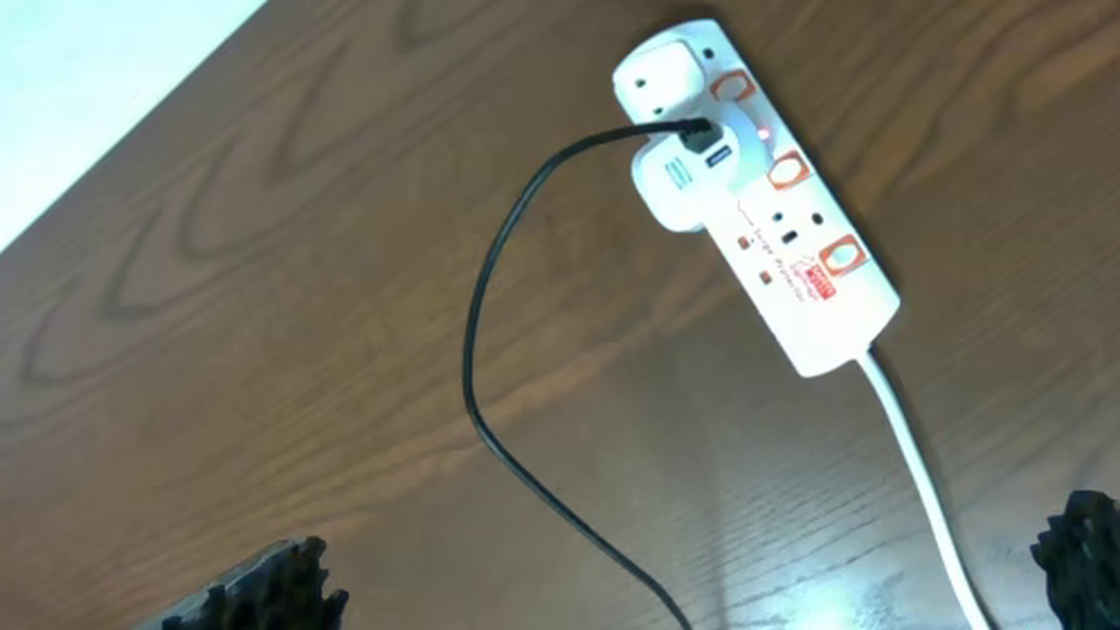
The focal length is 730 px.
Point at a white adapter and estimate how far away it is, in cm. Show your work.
Pixel: (727, 181)
Endpoints: (638, 49), (849, 360)
Apparent size = √((849 - 638)² + (360 - 49)²) = 376 px
Physical size ≈ 20.5 cm
Distance from the camera = focal length · physical size / apparent size = 730 · 20.5 / 376 = 39.8 cm
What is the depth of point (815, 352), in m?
0.390
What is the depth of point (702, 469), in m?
0.433
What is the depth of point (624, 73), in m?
0.408
